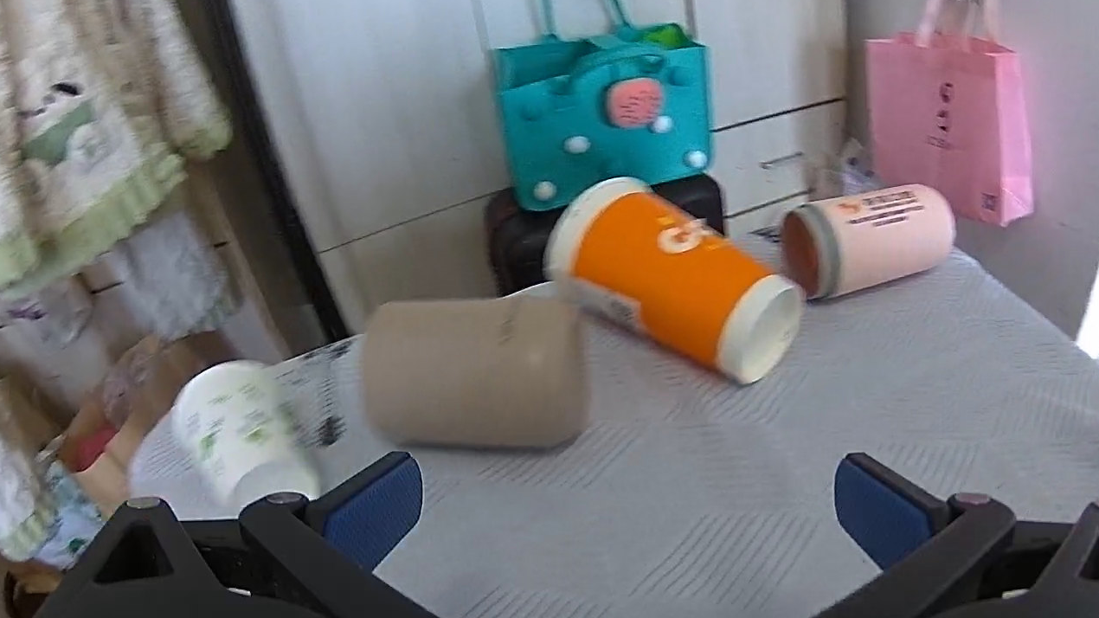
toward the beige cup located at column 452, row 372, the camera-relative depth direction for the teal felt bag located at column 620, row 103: closer
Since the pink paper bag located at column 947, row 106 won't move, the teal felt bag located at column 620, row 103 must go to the right in the image to meet it.
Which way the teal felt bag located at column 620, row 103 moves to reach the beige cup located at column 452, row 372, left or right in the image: left.
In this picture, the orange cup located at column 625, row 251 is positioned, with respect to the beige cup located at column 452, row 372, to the right.
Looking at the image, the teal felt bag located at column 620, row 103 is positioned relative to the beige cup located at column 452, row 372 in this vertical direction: up.
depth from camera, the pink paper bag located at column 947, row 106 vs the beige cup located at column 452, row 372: farther
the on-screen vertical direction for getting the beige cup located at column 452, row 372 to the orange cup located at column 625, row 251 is up
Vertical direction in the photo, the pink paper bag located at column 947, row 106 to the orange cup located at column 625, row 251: down.
